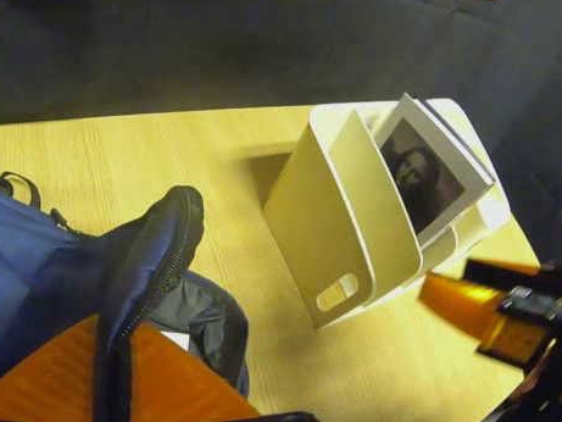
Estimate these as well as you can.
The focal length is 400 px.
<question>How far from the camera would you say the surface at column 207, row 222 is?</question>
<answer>That's 0.538 m.</answer>
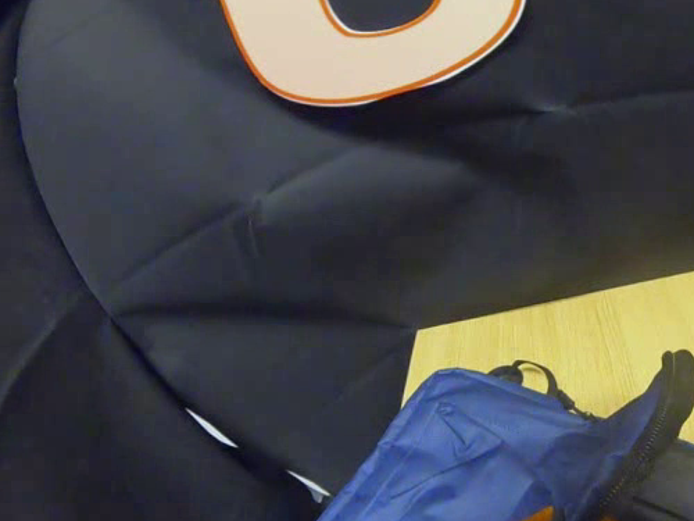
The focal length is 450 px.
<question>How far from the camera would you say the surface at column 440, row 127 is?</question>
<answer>That's 0.431 m.</answer>
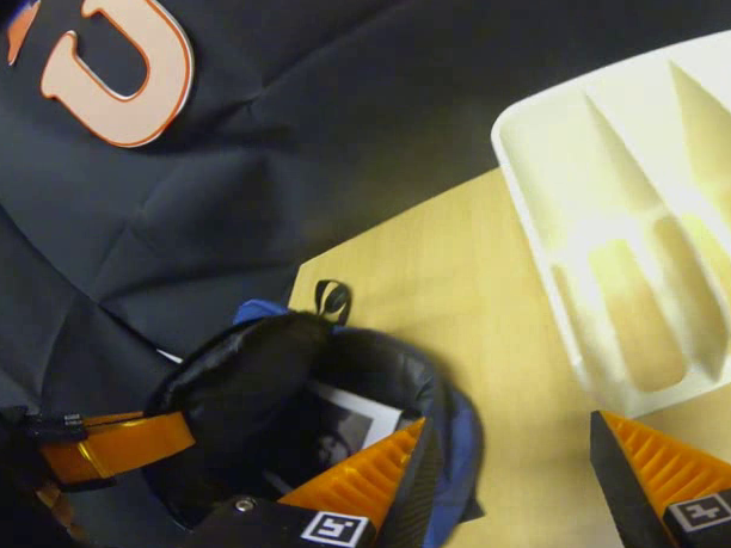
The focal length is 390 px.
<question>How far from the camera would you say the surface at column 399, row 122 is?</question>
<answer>That's 0.445 m.</answer>
